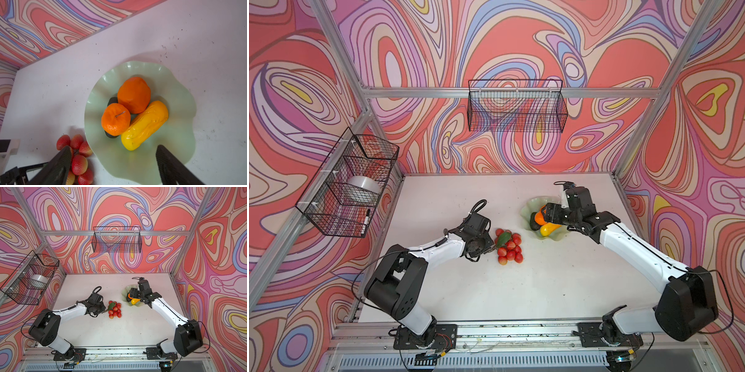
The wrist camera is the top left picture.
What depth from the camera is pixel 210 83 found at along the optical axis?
0.795ft

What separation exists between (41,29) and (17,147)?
0.434 m

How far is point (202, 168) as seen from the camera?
0.208 metres

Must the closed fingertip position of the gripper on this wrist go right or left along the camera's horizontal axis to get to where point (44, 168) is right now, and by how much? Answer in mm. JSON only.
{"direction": "left", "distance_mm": 40}

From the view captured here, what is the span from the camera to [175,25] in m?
0.307

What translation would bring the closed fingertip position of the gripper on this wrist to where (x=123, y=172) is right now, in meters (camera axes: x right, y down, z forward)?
(0.012, 0.090, 0.103)

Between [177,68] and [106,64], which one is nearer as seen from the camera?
[177,68]

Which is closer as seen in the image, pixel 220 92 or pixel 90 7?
pixel 220 92

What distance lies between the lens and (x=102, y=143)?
0.779ft

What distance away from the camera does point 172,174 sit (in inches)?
2.97

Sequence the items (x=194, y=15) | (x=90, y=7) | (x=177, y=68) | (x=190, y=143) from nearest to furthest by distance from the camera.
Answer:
(x=190, y=143) → (x=177, y=68) → (x=194, y=15) → (x=90, y=7)

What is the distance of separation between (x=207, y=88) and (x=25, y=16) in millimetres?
628

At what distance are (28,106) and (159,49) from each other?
589 mm

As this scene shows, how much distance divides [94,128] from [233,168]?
263 mm

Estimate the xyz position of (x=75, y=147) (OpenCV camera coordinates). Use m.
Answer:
(-0.134, 0.144, 0.278)

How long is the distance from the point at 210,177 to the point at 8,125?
30.32 inches

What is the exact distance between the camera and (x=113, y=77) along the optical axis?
0.873ft

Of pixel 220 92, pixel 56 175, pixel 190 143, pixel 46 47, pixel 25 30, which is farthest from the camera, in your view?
pixel 46 47

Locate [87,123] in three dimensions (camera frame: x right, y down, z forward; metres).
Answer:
(-0.089, 0.069, 0.243)

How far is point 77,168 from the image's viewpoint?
0.235 meters

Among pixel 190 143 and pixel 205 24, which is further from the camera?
pixel 205 24

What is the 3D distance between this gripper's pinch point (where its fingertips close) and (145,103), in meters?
0.140

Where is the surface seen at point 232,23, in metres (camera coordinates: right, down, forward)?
(0.242, -0.145, 0.262)

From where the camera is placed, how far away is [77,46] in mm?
434

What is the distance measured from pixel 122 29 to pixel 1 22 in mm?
495

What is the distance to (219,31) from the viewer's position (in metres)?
0.266

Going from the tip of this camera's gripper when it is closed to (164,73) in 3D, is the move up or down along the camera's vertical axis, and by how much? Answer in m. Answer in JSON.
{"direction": "up", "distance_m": 0.087}
